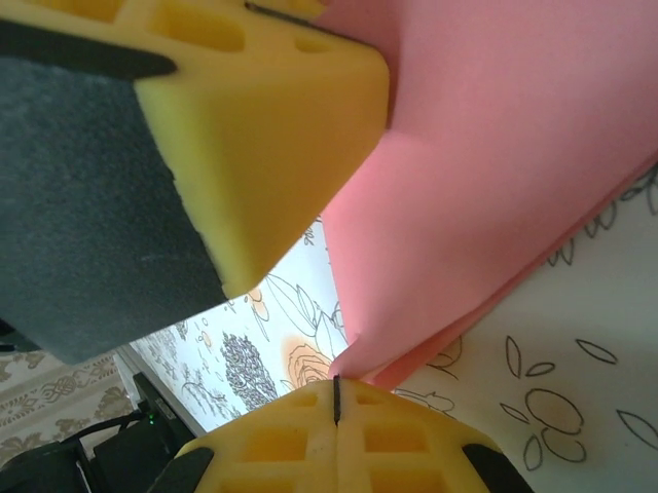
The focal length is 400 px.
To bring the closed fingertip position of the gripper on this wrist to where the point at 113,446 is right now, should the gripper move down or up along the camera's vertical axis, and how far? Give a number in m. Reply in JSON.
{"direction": "down", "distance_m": 0.141}

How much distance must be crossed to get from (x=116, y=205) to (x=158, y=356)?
1.065ft

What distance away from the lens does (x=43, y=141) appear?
0.036 metres

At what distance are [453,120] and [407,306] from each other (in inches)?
1.47

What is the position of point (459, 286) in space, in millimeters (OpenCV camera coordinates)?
(22, 7, 69)

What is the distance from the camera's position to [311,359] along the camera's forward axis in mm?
125

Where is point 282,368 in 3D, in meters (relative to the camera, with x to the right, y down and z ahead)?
(-0.018, 0.044, 0.144)

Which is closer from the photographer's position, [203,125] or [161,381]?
[203,125]

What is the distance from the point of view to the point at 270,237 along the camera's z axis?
5.6 centimetres

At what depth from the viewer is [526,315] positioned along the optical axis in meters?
0.063

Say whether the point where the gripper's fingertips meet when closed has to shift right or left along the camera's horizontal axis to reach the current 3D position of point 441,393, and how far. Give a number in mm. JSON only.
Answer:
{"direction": "right", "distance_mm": 22}

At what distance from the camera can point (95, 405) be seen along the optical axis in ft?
2.072

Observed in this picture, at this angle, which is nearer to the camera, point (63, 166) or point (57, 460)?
point (63, 166)

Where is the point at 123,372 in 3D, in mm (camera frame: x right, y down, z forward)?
(-302, 183, 577)

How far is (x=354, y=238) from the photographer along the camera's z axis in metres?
0.083

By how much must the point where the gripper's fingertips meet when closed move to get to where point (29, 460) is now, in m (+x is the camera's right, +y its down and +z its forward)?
(-0.241, 0.134, 0.221)

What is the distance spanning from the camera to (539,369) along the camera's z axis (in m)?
0.065

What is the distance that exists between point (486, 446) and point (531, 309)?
0.022 m

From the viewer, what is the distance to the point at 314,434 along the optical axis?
0.218ft

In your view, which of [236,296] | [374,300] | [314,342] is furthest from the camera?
[314,342]

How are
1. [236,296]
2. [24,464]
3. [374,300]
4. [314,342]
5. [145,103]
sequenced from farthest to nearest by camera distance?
[24,464] > [314,342] > [374,300] > [236,296] > [145,103]

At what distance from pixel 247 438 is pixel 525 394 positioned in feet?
0.157

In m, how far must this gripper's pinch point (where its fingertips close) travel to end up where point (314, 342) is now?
0.028

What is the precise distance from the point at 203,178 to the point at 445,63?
37 mm

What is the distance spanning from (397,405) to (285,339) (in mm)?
64

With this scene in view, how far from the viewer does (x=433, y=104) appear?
59 millimetres

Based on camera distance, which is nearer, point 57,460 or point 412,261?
point 412,261
